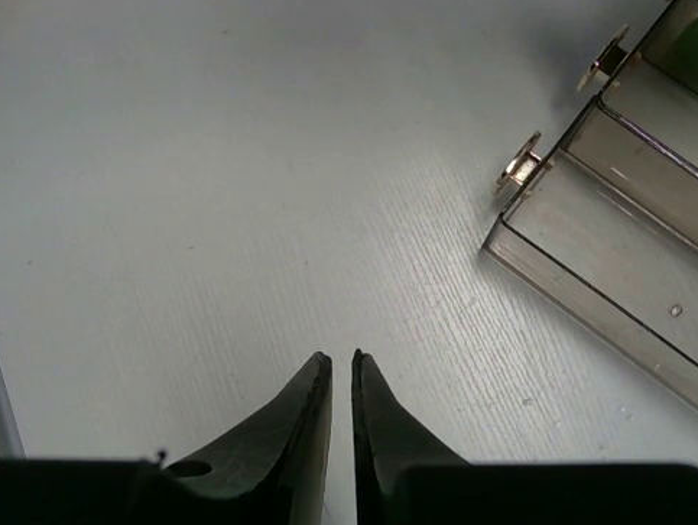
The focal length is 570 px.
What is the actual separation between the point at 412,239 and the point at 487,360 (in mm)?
84

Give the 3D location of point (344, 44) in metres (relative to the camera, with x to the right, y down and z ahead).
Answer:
(-0.003, -0.139, 0.372)

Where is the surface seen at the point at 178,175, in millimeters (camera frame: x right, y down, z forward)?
(-107, -54, 362)

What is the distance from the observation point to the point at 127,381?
335 millimetres

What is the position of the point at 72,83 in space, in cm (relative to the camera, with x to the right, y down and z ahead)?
(-18.1, -11.7, 38.3)

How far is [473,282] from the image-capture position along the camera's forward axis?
0.331m

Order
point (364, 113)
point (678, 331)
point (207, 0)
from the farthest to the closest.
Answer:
point (207, 0) > point (364, 113) > point (678, 331)

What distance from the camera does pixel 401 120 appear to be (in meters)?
0.357

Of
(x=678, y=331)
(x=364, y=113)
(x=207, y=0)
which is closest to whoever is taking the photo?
(x=678, y=331)

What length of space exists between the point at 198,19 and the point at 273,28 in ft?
0.168

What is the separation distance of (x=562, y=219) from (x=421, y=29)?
0.151 meters

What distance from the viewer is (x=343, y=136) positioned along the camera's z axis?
35.8 centimetres

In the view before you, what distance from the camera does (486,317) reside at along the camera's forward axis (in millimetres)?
326

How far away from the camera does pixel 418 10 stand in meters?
0.373

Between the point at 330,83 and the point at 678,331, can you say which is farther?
the point at 330,83

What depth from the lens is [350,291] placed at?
1.102 feet

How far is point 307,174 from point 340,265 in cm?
6.1

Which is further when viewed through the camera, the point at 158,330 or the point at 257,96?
the point at 257,96

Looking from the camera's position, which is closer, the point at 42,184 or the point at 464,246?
the point at 464,246

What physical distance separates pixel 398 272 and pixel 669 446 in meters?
0.181

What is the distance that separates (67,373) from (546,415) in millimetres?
283

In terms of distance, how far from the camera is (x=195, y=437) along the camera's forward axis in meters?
0.324

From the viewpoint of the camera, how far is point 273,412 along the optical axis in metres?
0.101
